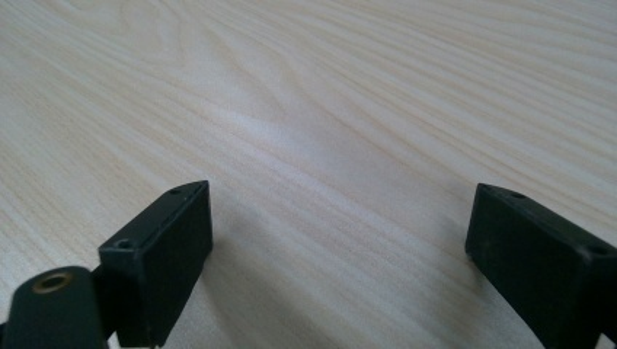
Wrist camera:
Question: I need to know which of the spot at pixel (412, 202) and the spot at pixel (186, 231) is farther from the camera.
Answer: The spot at pixel (412, 202).

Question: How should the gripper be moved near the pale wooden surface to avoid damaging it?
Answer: Lower it slowly and avoid pressing or dragging the fingertips, so the surface doesn't get scratched.

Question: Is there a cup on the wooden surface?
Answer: No, there is no cup on the surface.

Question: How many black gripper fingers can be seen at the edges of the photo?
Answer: Two black gripper fingers can be seen.

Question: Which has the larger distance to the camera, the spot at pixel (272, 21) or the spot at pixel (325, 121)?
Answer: The spot at pixel (272, 21).

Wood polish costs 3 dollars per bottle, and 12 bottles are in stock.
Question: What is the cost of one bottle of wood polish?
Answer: One bottle of wood polish costs 3 dollars.

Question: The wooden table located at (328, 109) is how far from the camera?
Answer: 12.9 centimetres.

